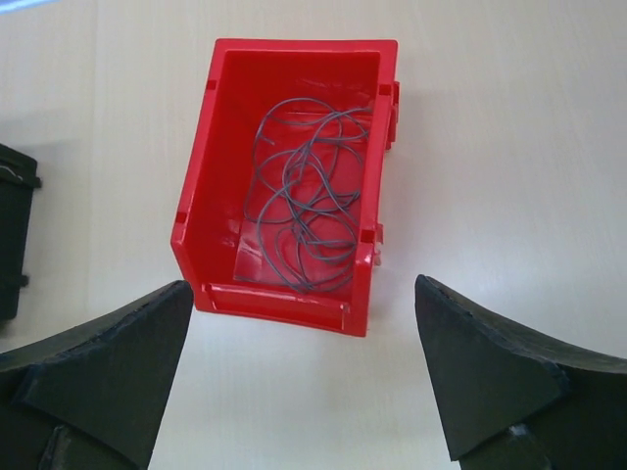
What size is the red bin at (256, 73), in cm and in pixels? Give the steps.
True size ~ 17.7 cm
Edges: (264, 317), (309, 41)
Size in the image = sqrt((309 - 264)**2 + (317 - 41)**2) = 280 px
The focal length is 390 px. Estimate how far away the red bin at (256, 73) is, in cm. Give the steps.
Depth = focal length * true size / size in the image = 390 * 17.7 / 280 = 24.7 cm
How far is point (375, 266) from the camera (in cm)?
28.2
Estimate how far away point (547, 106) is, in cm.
28.4
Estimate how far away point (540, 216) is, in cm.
26.9
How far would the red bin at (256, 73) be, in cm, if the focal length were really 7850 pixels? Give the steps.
Depth = focal length * true size / size in the image = 7850 * 17.7 / 280 = 496.2 cm
